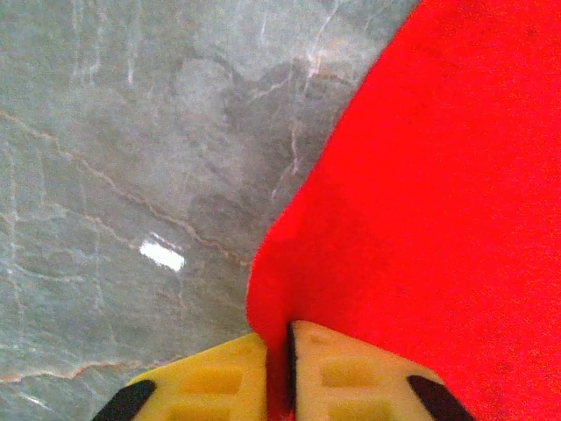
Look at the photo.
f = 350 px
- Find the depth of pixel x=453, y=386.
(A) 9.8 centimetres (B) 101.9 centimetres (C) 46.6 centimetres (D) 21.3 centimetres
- A
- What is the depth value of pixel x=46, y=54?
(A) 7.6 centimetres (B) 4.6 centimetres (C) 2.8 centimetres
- A
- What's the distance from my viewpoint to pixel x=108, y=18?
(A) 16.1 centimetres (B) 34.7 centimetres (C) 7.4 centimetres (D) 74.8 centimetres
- C
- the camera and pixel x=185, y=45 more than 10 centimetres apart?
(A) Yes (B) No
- B
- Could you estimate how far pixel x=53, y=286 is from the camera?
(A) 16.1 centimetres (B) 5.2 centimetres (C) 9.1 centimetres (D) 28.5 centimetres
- C
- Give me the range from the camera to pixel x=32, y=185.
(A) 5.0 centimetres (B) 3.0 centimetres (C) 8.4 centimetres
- C
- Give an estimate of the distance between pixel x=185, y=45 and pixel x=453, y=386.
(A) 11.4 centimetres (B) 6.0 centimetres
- A
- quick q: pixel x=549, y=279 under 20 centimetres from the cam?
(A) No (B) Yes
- B
